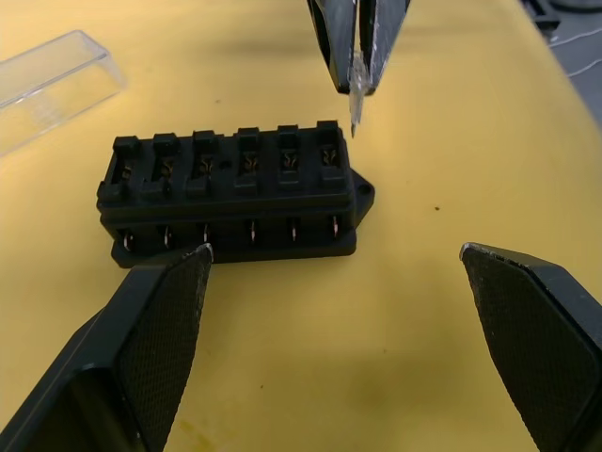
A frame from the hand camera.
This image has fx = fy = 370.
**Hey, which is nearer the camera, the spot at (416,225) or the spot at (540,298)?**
Looks like the spot at (540,298).

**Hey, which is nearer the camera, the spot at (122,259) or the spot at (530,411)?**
Looks like the spot at (530,411).

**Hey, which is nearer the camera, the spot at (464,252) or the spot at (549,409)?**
Looks like the spot at (549,409).

